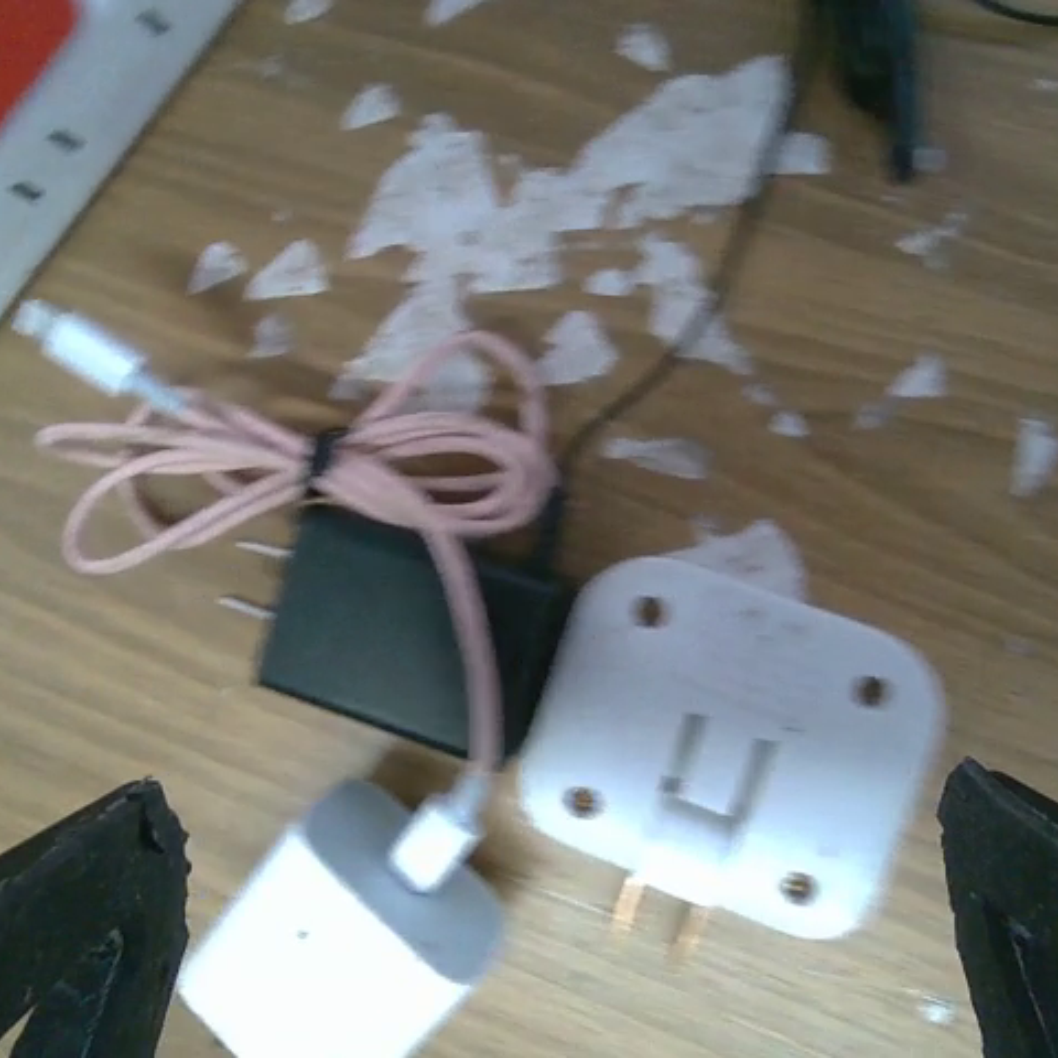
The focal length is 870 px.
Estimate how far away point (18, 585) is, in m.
0.189
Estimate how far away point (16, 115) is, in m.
0.158
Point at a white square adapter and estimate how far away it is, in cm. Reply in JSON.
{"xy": [329, 959], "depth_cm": 14.4}
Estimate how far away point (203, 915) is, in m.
0.181
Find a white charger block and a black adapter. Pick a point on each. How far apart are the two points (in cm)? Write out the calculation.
White charger block: pixel (737, 739), depth ≈ 14.9 cm
Black adapter: pixel (360, 644), depth ≈ 14.9 cm
Difference across the image ≈ 6.7 cm
Depth difference = 14.9 - 14.9 = 0.0 cm
Distance = √(difference across the image² + depth difference²) = √(6.7² + 0.0²) = 6.7 cm
